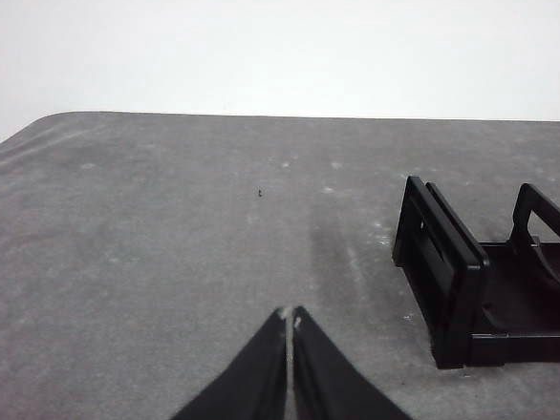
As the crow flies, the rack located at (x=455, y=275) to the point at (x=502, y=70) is 0.57 meters.
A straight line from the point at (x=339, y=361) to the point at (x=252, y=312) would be 0.23 meters long.
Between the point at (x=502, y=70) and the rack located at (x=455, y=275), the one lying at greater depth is the point at (x=502, y=70).
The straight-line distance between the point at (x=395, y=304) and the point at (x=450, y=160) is 0.32 meters.
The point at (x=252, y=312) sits 0.31 meters from the camera.
